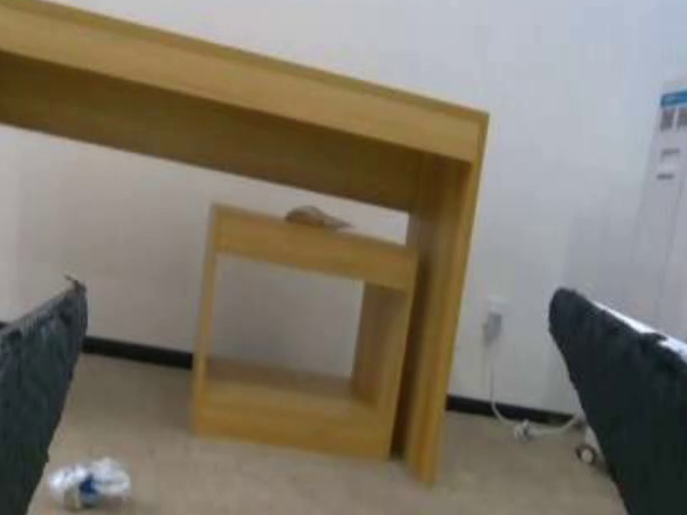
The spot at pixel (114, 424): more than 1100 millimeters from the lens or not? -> yes
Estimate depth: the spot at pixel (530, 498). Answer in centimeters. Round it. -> 164 centimeters
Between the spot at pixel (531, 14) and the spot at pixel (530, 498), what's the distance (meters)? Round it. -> 1.36 meters
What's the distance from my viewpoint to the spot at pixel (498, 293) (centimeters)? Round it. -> 229 centimeters
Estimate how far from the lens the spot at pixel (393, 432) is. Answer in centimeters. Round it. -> 173 centimeters
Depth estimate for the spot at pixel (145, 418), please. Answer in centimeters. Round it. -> 149 centimeters
